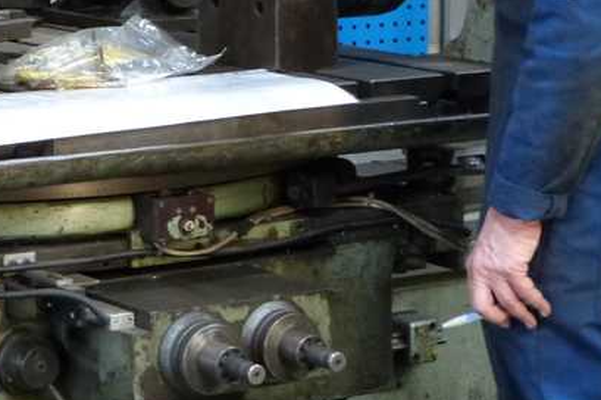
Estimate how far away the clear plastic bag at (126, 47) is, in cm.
227.1
